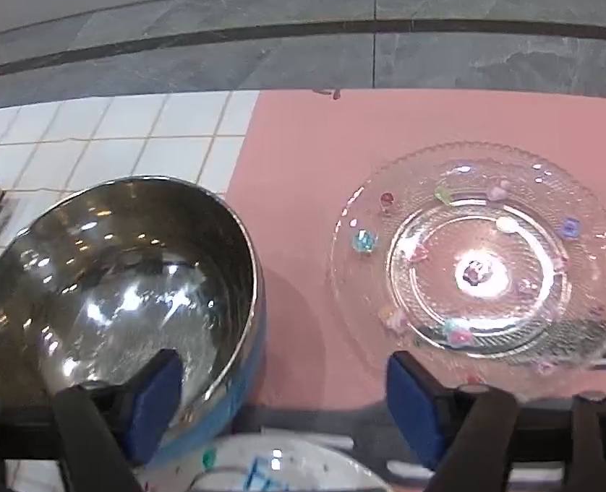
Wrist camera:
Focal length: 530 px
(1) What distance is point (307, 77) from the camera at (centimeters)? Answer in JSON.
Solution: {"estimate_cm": 99.4}
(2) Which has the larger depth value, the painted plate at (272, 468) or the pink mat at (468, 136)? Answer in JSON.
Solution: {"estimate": "pink mat"}
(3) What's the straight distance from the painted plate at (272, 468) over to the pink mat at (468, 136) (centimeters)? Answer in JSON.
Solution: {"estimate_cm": 21.3}
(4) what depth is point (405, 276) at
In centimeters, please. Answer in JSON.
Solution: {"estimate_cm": 25.9}
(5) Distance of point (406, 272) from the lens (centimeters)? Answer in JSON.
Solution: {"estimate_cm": 26.0}
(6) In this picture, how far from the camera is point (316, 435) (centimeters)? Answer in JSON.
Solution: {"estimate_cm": 22.2}
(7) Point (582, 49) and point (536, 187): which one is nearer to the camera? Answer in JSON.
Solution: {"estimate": "point (536, 187)"}
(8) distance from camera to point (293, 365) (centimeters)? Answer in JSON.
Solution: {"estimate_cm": 24.2}
